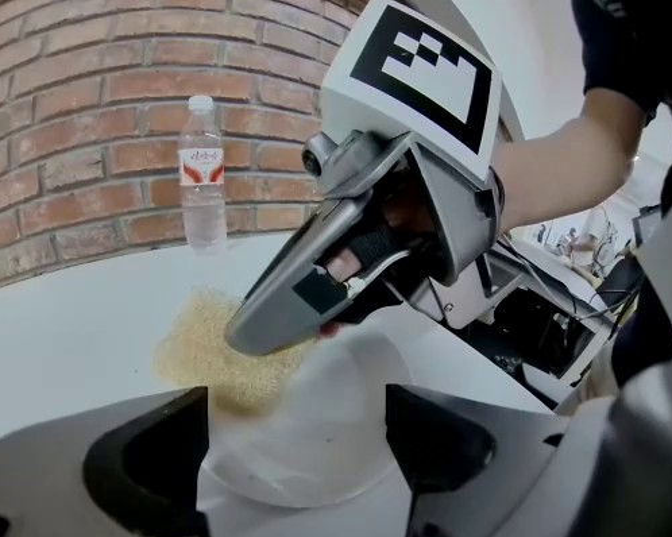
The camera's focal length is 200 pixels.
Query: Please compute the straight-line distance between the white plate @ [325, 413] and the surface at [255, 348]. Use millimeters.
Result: About 59 mm.
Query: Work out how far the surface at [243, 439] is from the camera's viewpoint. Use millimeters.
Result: About 78 mm from the camera.
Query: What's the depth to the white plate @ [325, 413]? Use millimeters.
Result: It's roughly 105 mm from the lens.
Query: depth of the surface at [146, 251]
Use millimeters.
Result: 258 mm or so.
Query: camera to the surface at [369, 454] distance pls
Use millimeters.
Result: Around 86 mm.
